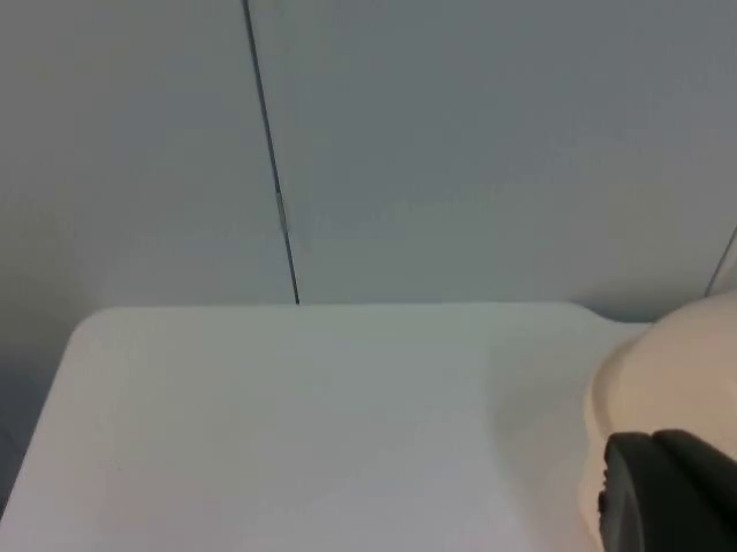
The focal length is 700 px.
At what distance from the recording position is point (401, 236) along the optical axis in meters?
0.636

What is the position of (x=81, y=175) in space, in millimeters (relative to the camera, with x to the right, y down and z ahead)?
(-238, -92, 580)

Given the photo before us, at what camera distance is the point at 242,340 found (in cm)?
68.2

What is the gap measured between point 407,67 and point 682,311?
249mm

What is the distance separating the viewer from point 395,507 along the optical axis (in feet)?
1.827

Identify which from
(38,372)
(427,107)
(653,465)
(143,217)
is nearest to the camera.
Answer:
(653,465)

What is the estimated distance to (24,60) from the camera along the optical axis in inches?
19.71

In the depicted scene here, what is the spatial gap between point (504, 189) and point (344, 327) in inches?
8.21

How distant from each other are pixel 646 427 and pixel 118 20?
42.8cm

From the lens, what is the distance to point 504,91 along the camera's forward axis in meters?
0.522

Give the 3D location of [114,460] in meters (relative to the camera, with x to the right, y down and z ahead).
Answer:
(-0.215, 0.144, 0.594)

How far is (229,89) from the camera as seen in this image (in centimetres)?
51.8

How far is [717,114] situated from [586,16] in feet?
0.463

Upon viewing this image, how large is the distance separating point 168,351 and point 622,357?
0.415m

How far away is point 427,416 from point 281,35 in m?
0.333

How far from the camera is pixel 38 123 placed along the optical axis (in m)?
0.541

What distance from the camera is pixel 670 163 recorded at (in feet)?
1.888

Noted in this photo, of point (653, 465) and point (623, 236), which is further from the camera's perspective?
point (623, 236)

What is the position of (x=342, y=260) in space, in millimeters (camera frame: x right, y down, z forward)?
(-28, -26, 659)

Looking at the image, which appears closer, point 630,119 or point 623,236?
point 630,119

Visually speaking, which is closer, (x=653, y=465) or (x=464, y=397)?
(x=653, y=465)

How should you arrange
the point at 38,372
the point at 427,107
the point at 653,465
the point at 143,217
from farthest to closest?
the point at 38,372 → the point at 143,217 → the point at 427,107 → the point at 653,465

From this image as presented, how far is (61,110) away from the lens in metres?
0.533
